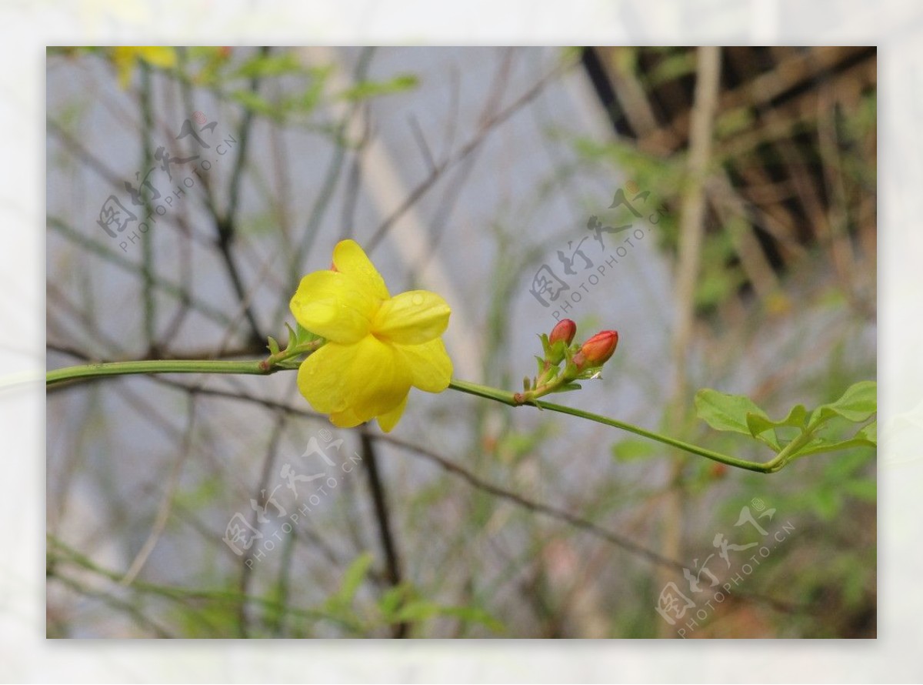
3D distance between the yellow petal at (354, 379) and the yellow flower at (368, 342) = 0.007m
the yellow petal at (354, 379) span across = 0.012m
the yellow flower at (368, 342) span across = 0.025m
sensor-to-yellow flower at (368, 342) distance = 0.196m
